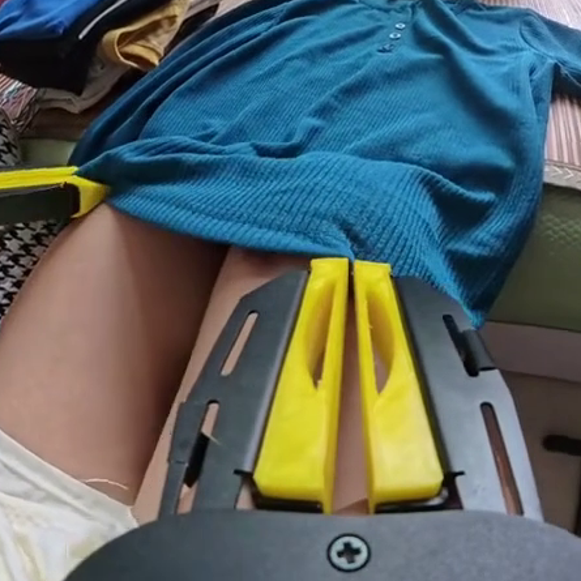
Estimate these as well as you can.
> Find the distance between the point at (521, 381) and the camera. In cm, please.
55.3 centimeters
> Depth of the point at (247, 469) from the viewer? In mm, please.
65 millimeters
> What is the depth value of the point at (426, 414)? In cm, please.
7.0 centimeters
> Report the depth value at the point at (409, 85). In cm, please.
30.6 centimeters
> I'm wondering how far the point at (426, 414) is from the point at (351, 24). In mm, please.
501 millimeters
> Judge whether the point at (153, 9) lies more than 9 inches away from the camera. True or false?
True
